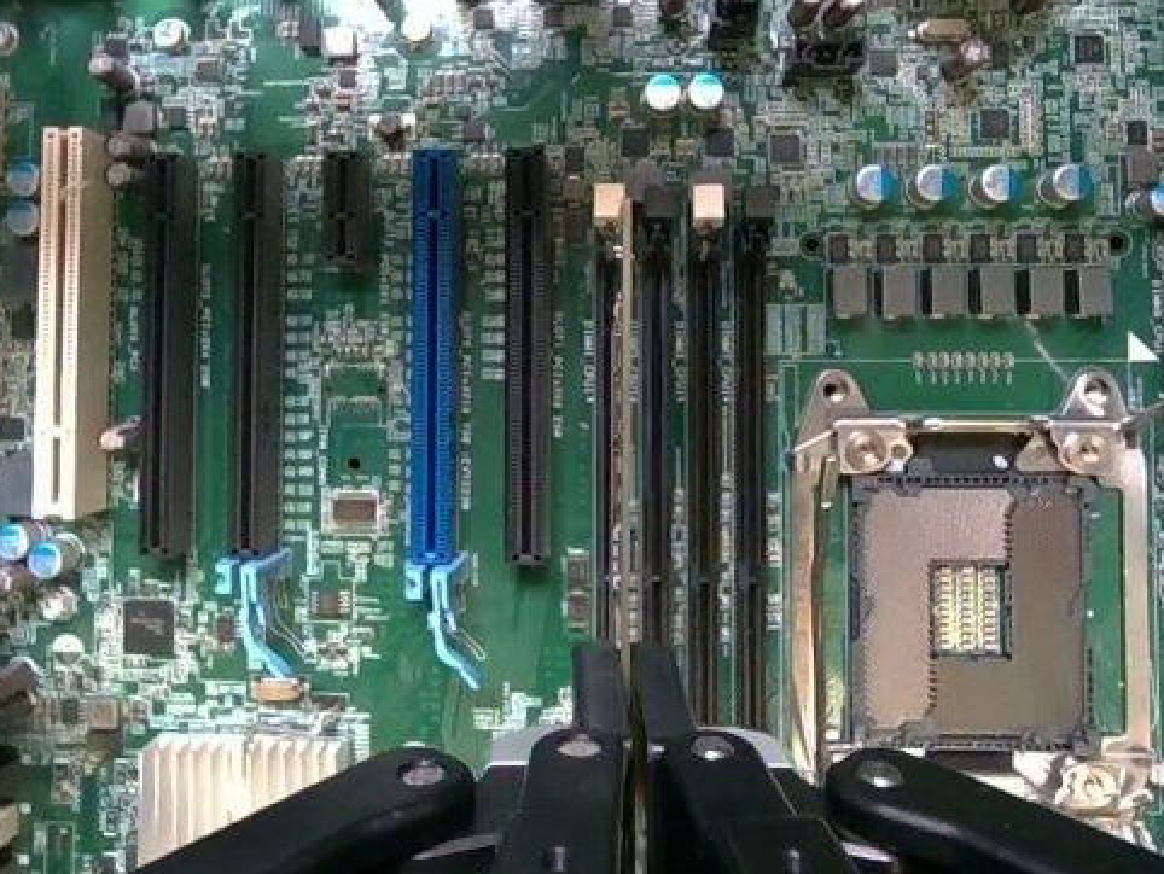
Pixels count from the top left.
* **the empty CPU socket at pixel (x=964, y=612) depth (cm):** 20.5
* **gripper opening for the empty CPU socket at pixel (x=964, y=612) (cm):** 4.8
